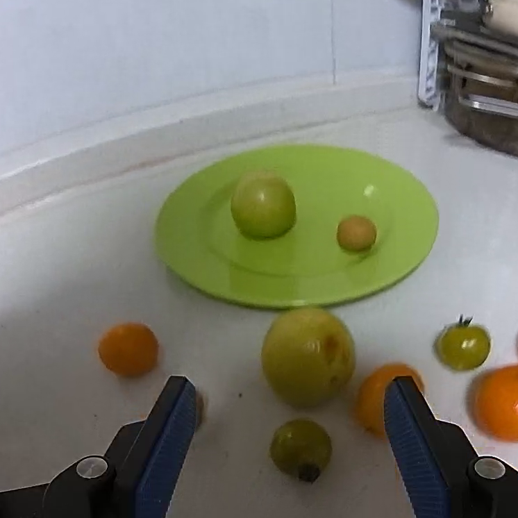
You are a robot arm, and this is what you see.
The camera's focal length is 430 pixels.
Does `assert z(the green apple) <= z(the large yellow-green fruit located at 308,357)` pass, with z the distance along the camera's optical axis? No
A rangefinder aimed at the large yellow-green fruit located at 308,357 accidentally measured the small brown fruit located at 356,232 instead. Is the resulting reading for the large yellow-green fruit located at 308,357 too low or too high? Too high
If the gripper drifted off the green apple and ended up over the small brown fruit located at 356,232, which way did it drift, right or left? Right
Should a planner that only sees the right half of the picture be able to grasp the small brown fruit located at 356,232? Yes
